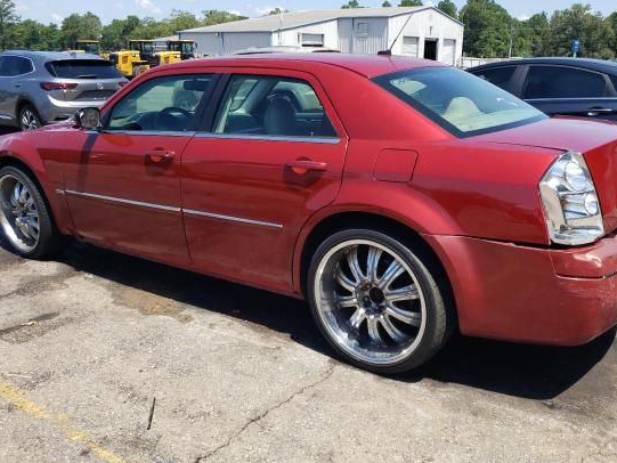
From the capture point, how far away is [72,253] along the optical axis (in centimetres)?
524

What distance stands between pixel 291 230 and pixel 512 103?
163 cm

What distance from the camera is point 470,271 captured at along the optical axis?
2.75 meters

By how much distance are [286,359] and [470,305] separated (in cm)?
108

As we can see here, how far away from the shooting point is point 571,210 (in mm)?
2575

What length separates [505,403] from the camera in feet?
9.49

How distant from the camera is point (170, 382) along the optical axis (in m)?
3.12

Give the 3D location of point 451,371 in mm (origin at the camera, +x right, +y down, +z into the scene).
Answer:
(751, 735, 3215)

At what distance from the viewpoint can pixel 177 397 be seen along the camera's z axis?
117 inches

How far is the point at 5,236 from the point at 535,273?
4515mm

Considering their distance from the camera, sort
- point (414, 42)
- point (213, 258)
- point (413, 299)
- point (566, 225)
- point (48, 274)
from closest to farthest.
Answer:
1. point (566, 225)
2. point (413, 299)
3. point (213, 258)
4. point (48, 274)
5. point (414, 42)

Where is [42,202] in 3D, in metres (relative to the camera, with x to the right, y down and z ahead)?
(-2.04, -0.22, 4.73)

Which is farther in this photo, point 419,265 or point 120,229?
point 120,229

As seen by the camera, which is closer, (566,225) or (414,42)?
(566,225)

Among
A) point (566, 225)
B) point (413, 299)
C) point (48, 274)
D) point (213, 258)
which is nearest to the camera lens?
point (566, 225)

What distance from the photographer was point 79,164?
14.2ft

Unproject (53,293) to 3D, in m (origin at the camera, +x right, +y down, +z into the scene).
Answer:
(-1.79, 0.44, 4.34)

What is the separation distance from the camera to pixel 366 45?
54682mm

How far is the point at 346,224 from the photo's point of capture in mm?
3129

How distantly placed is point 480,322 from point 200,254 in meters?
1.77

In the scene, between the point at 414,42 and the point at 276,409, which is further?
the point at 414,42

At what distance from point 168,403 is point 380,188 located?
144cm

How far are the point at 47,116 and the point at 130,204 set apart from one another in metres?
7.82
